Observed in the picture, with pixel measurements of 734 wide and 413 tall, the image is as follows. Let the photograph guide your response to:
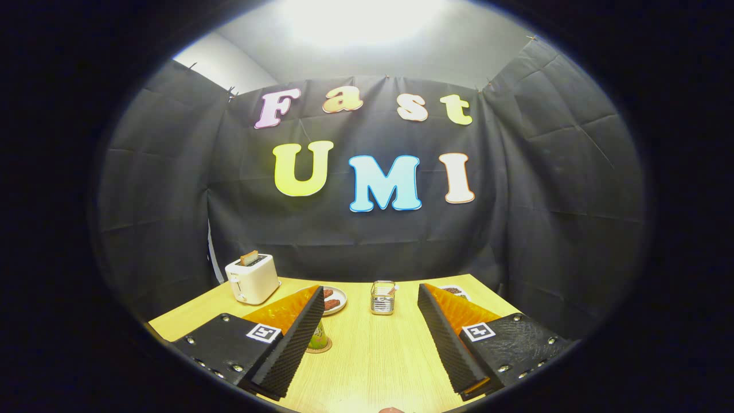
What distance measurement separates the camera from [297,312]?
94 mm

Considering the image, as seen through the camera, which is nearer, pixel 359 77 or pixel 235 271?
pixel 235 271

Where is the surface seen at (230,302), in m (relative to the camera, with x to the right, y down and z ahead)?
(-0.552, 0.394, 0.490)

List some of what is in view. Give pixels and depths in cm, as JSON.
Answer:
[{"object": "coaster", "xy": [329, 346], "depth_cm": 35.7}]

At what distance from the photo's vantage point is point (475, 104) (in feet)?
2.83

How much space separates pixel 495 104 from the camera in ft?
2.58

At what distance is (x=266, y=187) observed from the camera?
0.91 meters

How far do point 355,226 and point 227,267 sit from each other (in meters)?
0.60

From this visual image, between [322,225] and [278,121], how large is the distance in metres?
0.78

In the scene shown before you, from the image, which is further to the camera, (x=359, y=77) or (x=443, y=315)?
(x=359, y=77)

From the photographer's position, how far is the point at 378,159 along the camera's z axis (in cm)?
88.5

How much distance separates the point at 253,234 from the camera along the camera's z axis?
916 mm

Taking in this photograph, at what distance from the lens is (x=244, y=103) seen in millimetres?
929

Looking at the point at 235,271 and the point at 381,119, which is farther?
the point at 381,119

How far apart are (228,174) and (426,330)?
4.487ft

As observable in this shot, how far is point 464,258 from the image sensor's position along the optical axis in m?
0.86

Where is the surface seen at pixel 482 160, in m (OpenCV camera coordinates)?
(0.605, -0.335, 0.865)

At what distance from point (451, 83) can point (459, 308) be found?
140.4 cm
